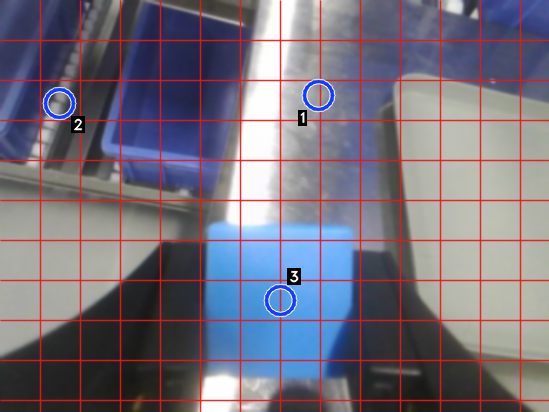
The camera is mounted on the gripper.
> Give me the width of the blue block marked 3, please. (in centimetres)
3.4 centimetres.
